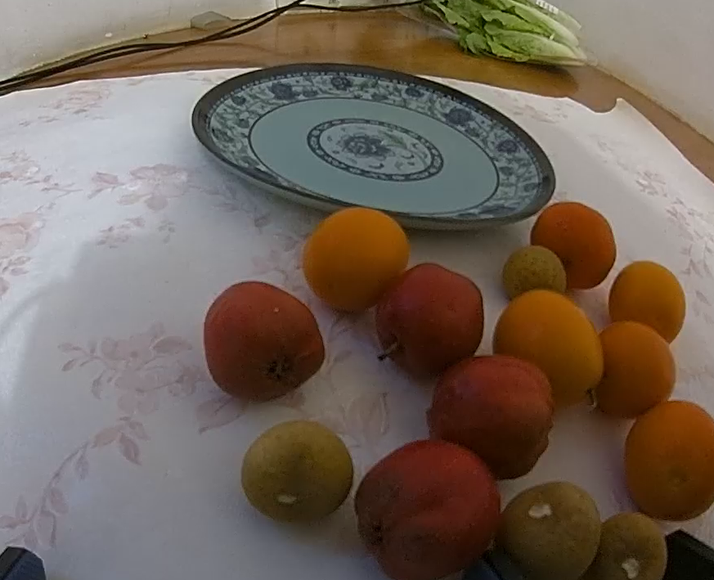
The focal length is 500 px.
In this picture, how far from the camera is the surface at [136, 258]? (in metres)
Approx. 0.17 metres.
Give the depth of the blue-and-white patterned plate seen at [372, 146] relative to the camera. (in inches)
Approx. 10 inches.
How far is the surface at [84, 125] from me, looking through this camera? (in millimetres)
Approx. 259 millimetres.
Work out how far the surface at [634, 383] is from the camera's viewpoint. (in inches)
Approx. 5 inches.
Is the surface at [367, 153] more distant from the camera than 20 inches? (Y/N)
N.
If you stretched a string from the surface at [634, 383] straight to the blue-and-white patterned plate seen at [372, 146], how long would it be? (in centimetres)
Approx. 17 centimetres.
